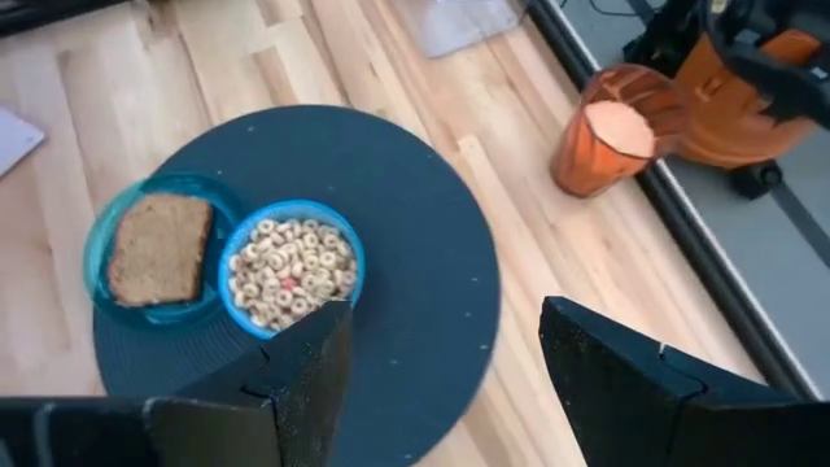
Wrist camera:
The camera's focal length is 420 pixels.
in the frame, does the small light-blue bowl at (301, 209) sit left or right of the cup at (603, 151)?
left
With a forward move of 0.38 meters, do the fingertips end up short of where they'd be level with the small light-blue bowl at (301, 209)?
no
